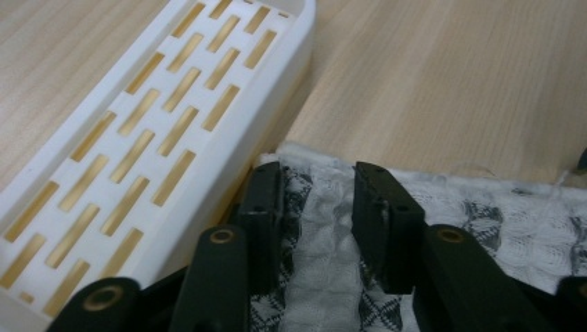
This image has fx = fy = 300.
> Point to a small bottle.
I don't see the small bottle anywhere in the frame.
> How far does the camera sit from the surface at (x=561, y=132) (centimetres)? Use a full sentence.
The distance from the camera to the surface at (x=561, y=132) comes out to 12.7 centimeters.
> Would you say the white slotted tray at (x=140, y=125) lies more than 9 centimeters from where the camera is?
yes
